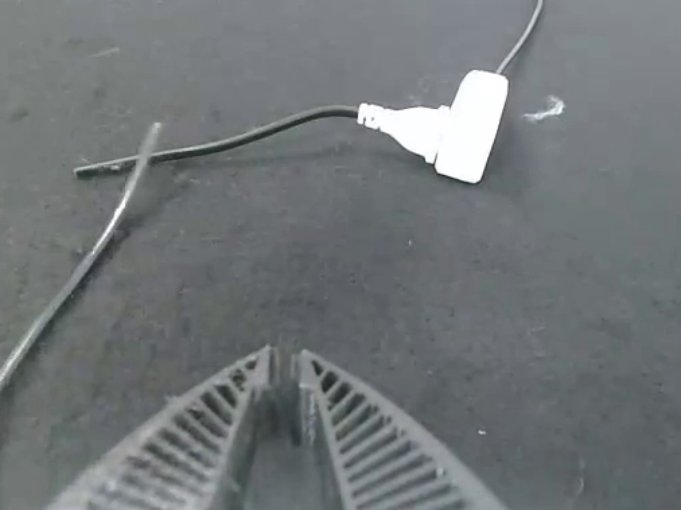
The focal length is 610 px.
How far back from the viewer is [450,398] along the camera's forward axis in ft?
0.660

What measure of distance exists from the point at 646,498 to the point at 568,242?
0.312 feet

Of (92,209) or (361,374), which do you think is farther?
(92,209)

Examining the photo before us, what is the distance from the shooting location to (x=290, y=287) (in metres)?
0.224

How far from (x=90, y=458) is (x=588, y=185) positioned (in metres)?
0.214

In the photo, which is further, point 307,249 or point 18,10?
point 18,10

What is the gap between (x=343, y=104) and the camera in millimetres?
281

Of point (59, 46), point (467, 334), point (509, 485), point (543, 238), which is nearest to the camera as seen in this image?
point (509, 485)

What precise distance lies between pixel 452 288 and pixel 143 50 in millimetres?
195

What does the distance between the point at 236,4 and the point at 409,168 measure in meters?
0.143

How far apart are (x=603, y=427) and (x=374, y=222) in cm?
10.8

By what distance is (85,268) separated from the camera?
8.90 inches

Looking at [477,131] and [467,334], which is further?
[477,131]

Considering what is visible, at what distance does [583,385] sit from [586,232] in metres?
0.066

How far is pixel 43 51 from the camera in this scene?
0.990ft

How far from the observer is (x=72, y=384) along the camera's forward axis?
20.0 cm

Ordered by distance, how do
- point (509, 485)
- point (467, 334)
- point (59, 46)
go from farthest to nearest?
point (59, 46) → point (467, 334) → point (509, 485)

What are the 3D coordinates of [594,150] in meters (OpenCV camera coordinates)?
(0.109, -0.045, 0.269)

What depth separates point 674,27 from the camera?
1.053 ft

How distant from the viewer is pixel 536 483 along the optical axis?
18.7cm

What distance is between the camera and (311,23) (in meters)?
0.316

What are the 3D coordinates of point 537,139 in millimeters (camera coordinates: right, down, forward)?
(86, -51, 272)

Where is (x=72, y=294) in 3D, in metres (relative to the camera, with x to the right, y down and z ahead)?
(-0.097, 0.014, 0.220)
